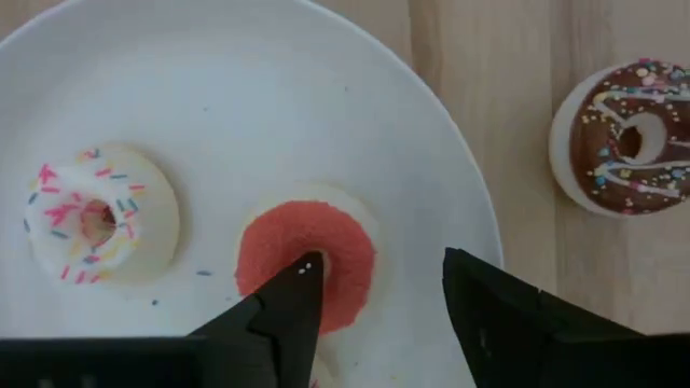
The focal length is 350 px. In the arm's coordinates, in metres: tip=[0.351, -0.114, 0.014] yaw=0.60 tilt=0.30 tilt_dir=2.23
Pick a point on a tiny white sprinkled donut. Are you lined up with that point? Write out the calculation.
Tiny white sprinkled donut: at (97, 217)
Where the gripper would land: (379, 256)
Offset right in the image: about -0.094 m
Offset up in the image: about 0.012 m
Image right, in the arm's axes = (cos(yaw), sin(yaw)) = (cos(0.60), sin(0.60)) = (0.825, 0.565)
Image up, in the arm's axes = (-sin(yaw), cos(yaw)) = (-0.565, 0.825)
Move = offset right * image right + offset up * image up = -0.094 * (0.825, 0.565) + 0.012 * (-0.565, 0.825) = (-0.084, -0.043) m
Goal = tip + move = (0.351, -0.114) + (-0.084, -0.043) = (0.267, -0.157) m
Length of the move = sqrt((-0.084)^2 + (-0.043)^2) = 0.094 m
Lined up (within 0.02 m)? 0.094 >= 0.02, so no
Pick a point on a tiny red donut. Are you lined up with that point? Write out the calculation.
Tiny red donut: at (340, 243)
Where the gripper would land: (379, 256)
Offset right in the image: about -0.012 m
Offset up in the image: about 0.006 m
Image right, in the arm's axes = (cos(yaw), sin(yaw)) = (cos(0.60), sin(0.60)) = (0.825, 0.565)
Image up, in the arm's axes = (-sin(yaw), cos(yaw)) = (-0.565, 0.825)
Move = offset right * image right + offset up * image up = -0.012 * (0.825, 0.565) + 0.006 * (-0.565, 0.825) = (-0.013, -0.002) m
Goal = tip + move = (0.351, -0.114) + (-0.013, -0.002) = (0.338, -0.116) m
Length of the move = sqrt((-0.013)^2 + (-0.002)^2) = 0.013 m
Lined up (within 0.02 m)? 0.013 < 0.02, so yes
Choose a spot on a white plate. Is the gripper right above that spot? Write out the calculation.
White plate: at (216, 75)
Where the gripper would land: (379, 256)
Offset right in the image: about -0.054 m
Offset up in the image: about 0.060 m
Image right, in the arm's axes = (cos(yaw), sin(yaw)) = (cos(0.60), sin(0.60)) = (0.825, 0.565)
Image up, in the arm's axes = (-sin(yaw), cos(yaw)) = (-0.565, 0.825)
Move = offset right * image right + offset up * image up = -0.054 * (0.825, 0.565) + 0.060 * (-0.565, 0.825) = (-0.078, 0.019) m
Goal = tip + move = (0.351, -0.114) + (-0.078, 0.019) = (0.273, -0.095) m
Length of the move = sqrt((-0.078)^2 + 0.019^2) = 0.080 m
Lined up (within 0.02 m)? 0.080 >= 0.02, so no
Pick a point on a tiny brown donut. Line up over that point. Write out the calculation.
Tiny brown donut: at (631, 136)
Where the gripper would land: (379, 256)
Offset right in the image: about 0.083 m
Offset up in the image: about 0.038 m
Image right, in the arm's axes = (cos(yaw), sin(yaw)) = (cos(0.60), sin(0.60)) = (0.825, 0.565)
Image up, in the arm's axes = (-sin(yaw), cos(yaw)) = (-0.565, 0.825)
Move = offset right * image right + offset up * image up = 0.083 * (0.825, 0.565) + 0.038 * (-0.565, 0.825) = (0.047, 0.078) m
Goal = tip + move = (0.351, -0.114) + (0.047, 0.078) = (0.398, -0.036) m
Length of the move = sqrt(0.047^2 + 0.078^2) = 0.091 m
Lined up before the move (within 0.02 m)? 0.091 >= 0.02, so no
